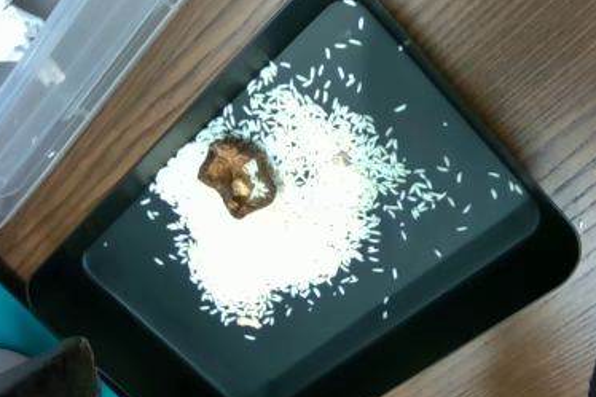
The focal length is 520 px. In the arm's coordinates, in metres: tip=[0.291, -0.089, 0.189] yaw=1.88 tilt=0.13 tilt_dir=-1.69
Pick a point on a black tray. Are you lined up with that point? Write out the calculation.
Black tray: pixel (241, 396)
Going straight down, the gripper lands at: (385, 111)
Gap right in the image ≈ -0.094 m
Gap up in the image ≈ -0.207 m
Image right, in the arm's axes = (cos(yaw), sin(yaw)) = (cos(1.88), sin(1.88)) = (-0.304, 0.953)
Image up, in the arm's axes = (-sin(yaw), cos(yaw)) = (-0.953, -0.304)
Move = gap right * image right + gap up * image up = -0.094 * (-0.304, 0.953) + (-0.207) * (-0.953, -0.304) = (0.226, -0.027) m
Goal = tip + move = (0.291, -0.089) + (0.226, -0.027) = (0.517, -0.116) m
Length of the move = sqrt(0.226^2 + (-0.027)^2) = 0.228 m
Lined up (within 0.02 m)? 0.228 >= 0.02, so no
